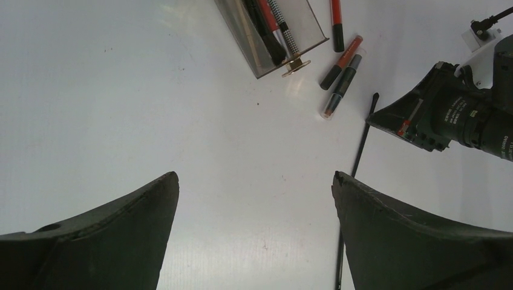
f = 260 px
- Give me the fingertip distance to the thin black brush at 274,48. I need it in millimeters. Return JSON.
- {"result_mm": 237}
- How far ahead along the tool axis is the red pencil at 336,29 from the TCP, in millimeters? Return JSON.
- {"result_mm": 289}
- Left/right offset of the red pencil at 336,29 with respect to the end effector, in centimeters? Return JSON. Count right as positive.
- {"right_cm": 11.7}
